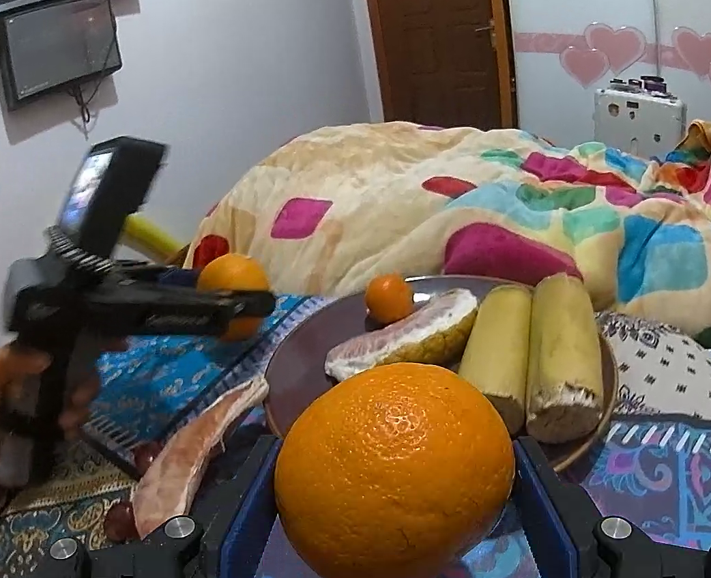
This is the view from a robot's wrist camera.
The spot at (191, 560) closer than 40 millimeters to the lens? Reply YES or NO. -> NO
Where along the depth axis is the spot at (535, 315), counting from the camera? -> 211 millimeters
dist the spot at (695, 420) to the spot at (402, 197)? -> 485 millimeters
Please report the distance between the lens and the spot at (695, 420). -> 159 millimeters
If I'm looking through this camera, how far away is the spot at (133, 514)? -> 170 millimeters
